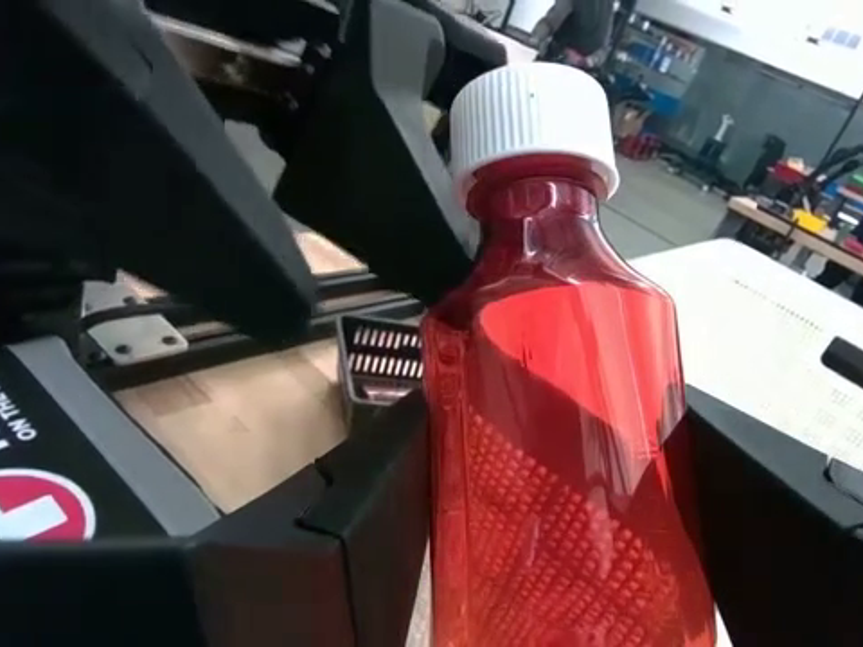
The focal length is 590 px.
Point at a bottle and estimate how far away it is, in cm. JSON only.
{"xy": [567, 559], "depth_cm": 7.9}
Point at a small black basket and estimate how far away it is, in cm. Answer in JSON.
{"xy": [382, 367], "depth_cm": 49.7}
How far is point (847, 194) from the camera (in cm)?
312.4
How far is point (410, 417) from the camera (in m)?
0.090
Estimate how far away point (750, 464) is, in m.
0.077
